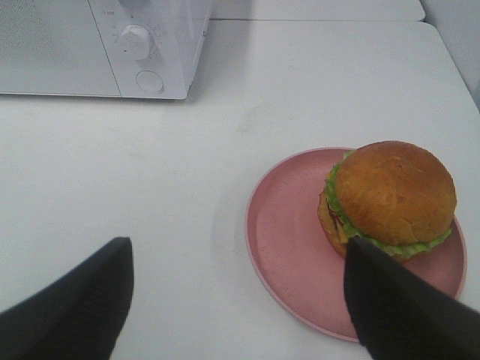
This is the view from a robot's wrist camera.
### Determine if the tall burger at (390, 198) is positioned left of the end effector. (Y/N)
N

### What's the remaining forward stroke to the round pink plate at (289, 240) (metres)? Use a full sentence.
To be level with the round pink plate at (289, 240), the gripper must still advance 0.234 m.

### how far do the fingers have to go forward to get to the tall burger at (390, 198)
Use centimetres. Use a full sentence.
Looking down the gripper's axis, the fingertips are behind the tall burger at (390, 198) by 18.0 cm.

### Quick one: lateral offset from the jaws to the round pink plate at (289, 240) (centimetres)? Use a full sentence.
Laterally, the round pink plate at (289, 240) lies away from the gripper tips by 5.6 cm to the right.

